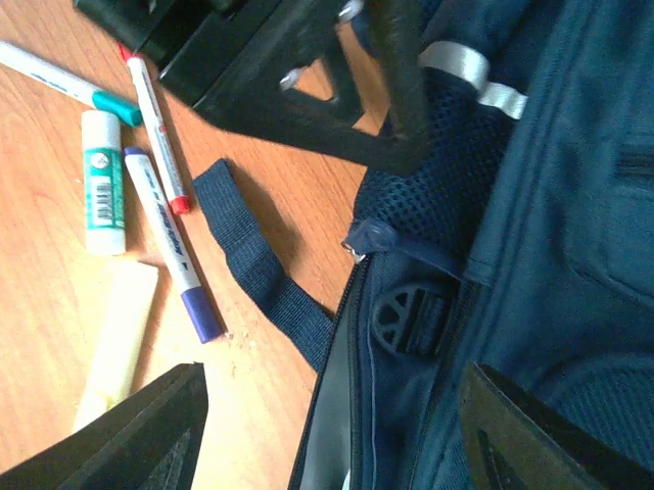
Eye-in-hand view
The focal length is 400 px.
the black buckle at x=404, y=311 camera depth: 14.6 cm
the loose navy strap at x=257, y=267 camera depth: 20.2 cm
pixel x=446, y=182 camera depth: 14.7 cm
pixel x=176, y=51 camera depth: 9.1 cm
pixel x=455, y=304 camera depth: 15.3 cm
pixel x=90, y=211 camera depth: 22.3 cm
